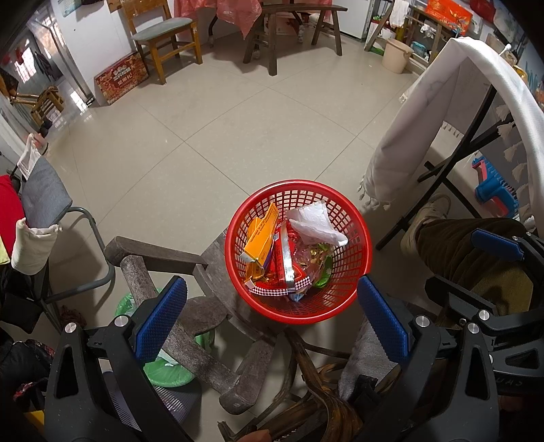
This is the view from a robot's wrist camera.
I need to know which is nearer the camera, the point at (250, 209) or the point at (375, 64).
the point at (250, 209)
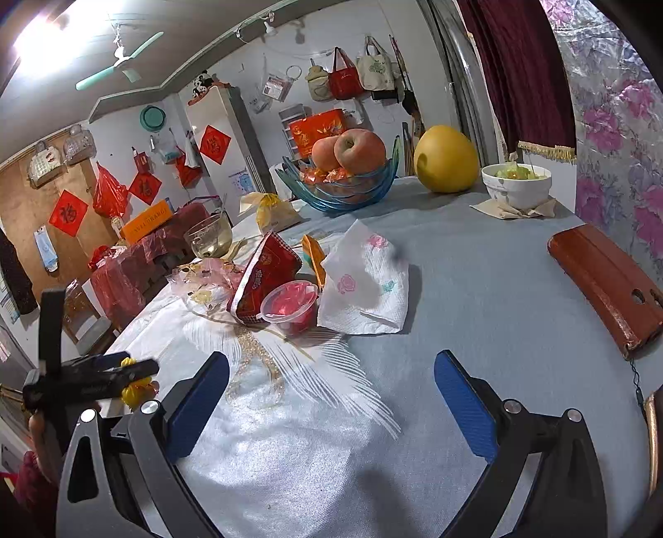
I need to know which is nearer the camera, the point at (191, 131) or the point at (216, 453).
the point at (216, 453)
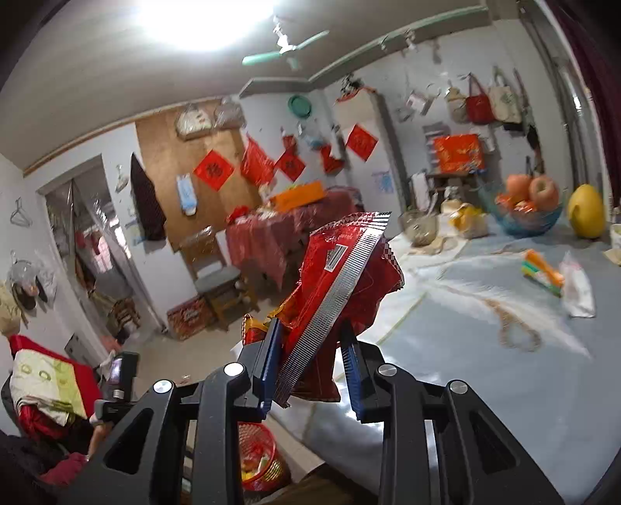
I need to know which is nearer the camera, the point at (361, 459) or the point at (128, 209).
the point at (361, 459)
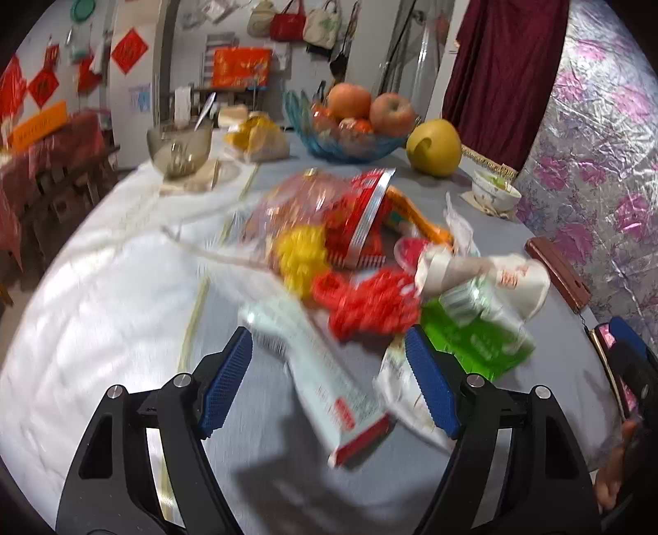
I need to know which is nearer the camera, the point at (453, 95) or the point at (206, 214).
the point at (206, 214)
